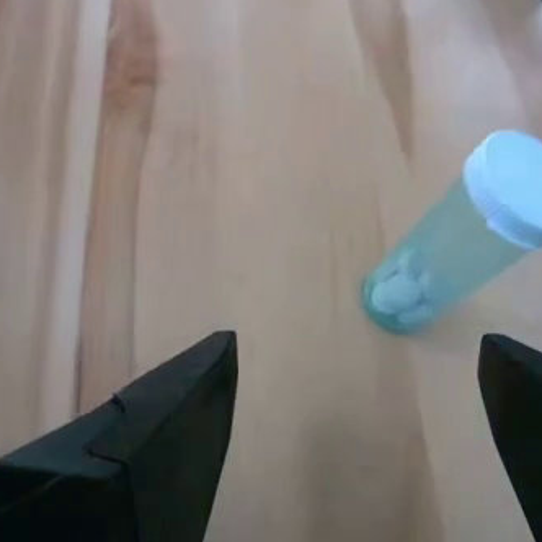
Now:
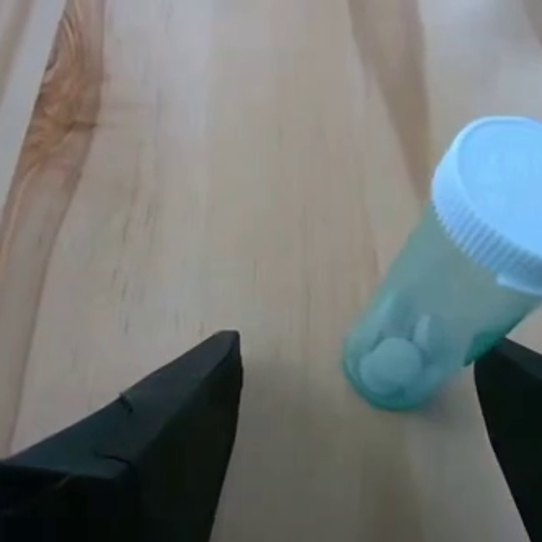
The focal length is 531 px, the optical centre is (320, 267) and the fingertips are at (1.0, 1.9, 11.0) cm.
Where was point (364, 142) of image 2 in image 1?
[365, 111]
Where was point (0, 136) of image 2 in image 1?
[82, 79]
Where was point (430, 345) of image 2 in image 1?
[430, 287]
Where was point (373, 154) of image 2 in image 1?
[371, 121]
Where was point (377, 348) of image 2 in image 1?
[389, 280]
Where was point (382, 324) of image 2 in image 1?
[399, 267]
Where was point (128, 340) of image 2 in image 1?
[207, 265]
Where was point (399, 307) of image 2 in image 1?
[414, 258]
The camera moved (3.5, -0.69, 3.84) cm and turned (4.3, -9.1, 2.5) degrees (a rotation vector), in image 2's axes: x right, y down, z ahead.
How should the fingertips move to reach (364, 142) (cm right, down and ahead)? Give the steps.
Match in image 1: (365, 111)
Lens distortion: small
With the camera's turn undone = (365, 111) rotated by (-4.3, 9.1, -2.5) degrees = (444, 146)
Parallax in x = 444 - 364 = 80 px
Pixels from centre = 444 - 320 = 124 px
Depth = (focal length * move right - pixels from centre * move ahead) / parallax = (531 * 3.5 - 124 * 3.84) / 80 = (1858.5 - 476.16) / 80 = 1382.34 / 80 = 17.3 cm
Right of the camera = (x - centre x) * depth / focal length = (364 - 320) * 17.3 / 531 = 1.4 cm
Down from the camera = (y - centre y) * depth / focal length = (142 - 267) * 17.3 / 531 = -4.1 cm
Offset = (right, down, depth) - fingertips = (1.4, -4.1, 17.3) - (1.0, 1.9, 11.0) = (0.4, -6.0, 6.3) cm
Between the fingers? no
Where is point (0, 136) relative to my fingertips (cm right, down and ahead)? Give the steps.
Match in image 1: (82, 79)
Lens distortion: small
With the camera's turn undone = (82, 79) rotated by (-4.3, 9.1, -2.5) degrees = (175, 140)
Parallax in x = 175 - 0 = 175 px
Pixels from centre = 175 - 320 = -145 px
Depth = (focal length * move right - pixels from centre * move ahead) / parallax = (531 * 3.5 - (-145) * 3.84) / 175 = (1858.5 - (-556.8)) / 175 = 2415.3 / 175 = 13.8 cm
Right of the camera = (x - centre x) * depth / focal length = (0 - 320) * 13.8 / 531 = -8.3 cm
Down from the camera = (y - centre y) * depth / focal length = (136 - 267) * 13.8 / 531 = -3.4 cm
Offset = (right, down, depth) - fingertips = (-8.3, -3.4, 13.8) - (1.0, 1.9, 11.0) = (-9.3, -5.3, 2.8) cm
Between the fingers? no
